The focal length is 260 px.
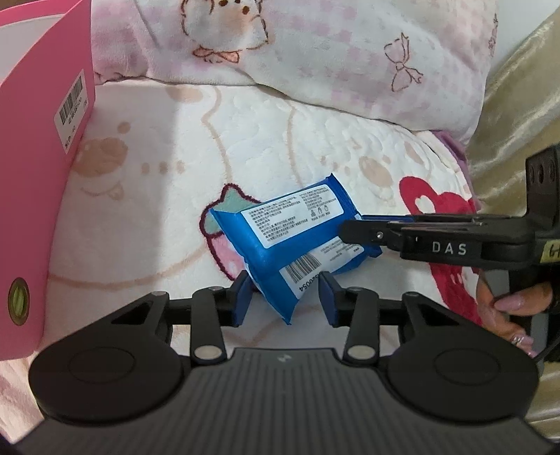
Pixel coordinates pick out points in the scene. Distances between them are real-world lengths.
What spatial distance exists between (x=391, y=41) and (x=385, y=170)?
15.5 cm

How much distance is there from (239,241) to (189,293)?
4.6cm

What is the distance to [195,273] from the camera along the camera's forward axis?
158 millimetres

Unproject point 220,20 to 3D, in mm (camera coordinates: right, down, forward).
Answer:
(-55, -175, 181)

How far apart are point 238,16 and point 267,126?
112 millimetres

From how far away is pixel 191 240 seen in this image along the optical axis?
167 millimetres

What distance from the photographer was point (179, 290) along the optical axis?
14.9 cm

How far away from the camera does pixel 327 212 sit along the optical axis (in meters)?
0.193

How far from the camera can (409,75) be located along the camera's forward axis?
26.2 centimetres

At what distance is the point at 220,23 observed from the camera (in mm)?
184

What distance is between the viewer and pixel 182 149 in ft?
0.628

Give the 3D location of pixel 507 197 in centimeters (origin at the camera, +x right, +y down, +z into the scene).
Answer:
(61.2, -4.9, 51.5)

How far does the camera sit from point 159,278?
0.147m

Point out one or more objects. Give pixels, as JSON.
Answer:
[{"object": "gold fabric", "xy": [518, 98]}, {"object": "open pink box", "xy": [39, 182]}]

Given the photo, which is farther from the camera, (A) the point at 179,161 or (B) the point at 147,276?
(A) the point at 179,161

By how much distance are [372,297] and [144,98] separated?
235 millimetres

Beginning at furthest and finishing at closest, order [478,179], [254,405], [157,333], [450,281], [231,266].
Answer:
[478,179], [450,281], [231,266], [157,333], [254,405]

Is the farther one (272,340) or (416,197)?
(416,197)
